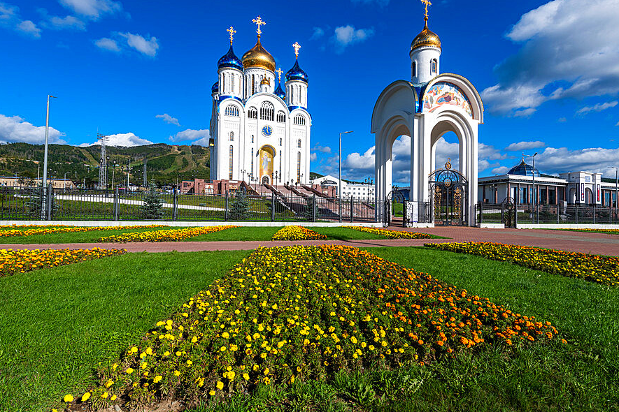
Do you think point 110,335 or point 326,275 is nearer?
point 110,335

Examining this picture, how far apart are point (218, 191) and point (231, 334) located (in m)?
45.4

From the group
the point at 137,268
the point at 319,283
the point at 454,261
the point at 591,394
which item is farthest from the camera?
the point at 454,261

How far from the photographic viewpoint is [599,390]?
2186mm

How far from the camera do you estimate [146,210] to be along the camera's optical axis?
749 inches

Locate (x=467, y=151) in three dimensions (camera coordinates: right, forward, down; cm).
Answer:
(1061, 2241, -362)

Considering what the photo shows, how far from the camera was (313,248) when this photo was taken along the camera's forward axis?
7.85 metres

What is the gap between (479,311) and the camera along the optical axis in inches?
135

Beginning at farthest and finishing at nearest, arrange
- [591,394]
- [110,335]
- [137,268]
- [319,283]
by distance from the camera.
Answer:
[137,268], [319,283], [110,335], [591,394]

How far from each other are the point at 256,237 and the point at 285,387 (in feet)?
29.8

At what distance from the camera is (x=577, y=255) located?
7.28m

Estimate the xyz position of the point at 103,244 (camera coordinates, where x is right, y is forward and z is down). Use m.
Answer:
(-5.36, 8.90, 1.02)

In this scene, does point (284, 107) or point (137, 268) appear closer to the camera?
point (137, 268)

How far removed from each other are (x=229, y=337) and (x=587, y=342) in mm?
3100

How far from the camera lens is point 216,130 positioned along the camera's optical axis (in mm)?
52614

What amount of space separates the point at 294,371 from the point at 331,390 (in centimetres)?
33

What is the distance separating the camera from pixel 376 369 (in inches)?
102

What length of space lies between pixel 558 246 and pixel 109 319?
12082mm

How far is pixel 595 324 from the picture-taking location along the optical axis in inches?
126

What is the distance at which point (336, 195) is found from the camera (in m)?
60.0

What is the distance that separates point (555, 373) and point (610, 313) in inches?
70.5

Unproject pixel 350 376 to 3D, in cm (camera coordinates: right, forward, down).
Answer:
(31, 246, 127)

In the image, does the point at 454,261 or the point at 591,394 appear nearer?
the point at 591,394
